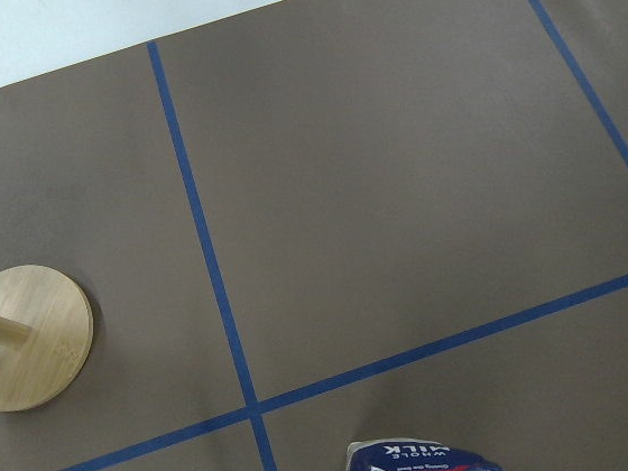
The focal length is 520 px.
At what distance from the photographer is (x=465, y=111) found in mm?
522

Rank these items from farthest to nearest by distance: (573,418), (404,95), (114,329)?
(404,95)
(114,329)
(573,418)

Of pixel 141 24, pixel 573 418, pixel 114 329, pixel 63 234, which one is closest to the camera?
pixel 573 418

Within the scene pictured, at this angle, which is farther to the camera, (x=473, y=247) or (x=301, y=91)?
(x=301, y=91)

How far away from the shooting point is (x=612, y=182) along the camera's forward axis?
1.605 feet

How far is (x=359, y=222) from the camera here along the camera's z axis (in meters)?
0.487

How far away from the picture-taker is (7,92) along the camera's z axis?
556 millimetres

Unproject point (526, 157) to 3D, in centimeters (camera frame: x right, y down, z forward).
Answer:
(20.2, -7.4, 50.2)

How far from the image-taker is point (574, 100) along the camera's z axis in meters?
0.520

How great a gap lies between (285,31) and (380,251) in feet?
0.869

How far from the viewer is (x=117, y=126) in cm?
53.5

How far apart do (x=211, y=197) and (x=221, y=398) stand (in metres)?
0.187

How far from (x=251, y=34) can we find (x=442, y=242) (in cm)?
30.2

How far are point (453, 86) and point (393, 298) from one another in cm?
22.9

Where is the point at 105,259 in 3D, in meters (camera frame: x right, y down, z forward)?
(-0.195, 0.023, 0.486)

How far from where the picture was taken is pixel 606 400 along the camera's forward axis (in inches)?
16.72

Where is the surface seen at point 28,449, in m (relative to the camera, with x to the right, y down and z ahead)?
(-0.241, 0.180, 0.431)

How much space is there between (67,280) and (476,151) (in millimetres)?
399

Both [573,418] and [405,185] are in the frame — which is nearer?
[573,418]

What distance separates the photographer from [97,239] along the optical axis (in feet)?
1.619

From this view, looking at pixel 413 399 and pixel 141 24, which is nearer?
pixel 413 399

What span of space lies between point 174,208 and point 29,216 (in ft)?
0.468

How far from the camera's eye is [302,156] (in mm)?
513
